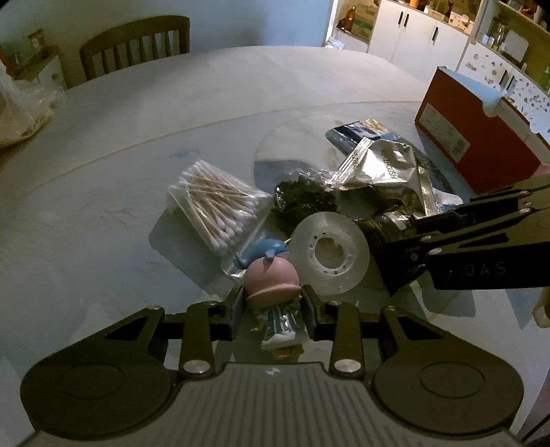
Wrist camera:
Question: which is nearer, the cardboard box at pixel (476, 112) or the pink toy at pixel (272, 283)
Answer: pink toy

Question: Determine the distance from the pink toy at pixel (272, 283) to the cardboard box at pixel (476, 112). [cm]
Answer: 34.4

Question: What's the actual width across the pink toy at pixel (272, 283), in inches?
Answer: 1.3

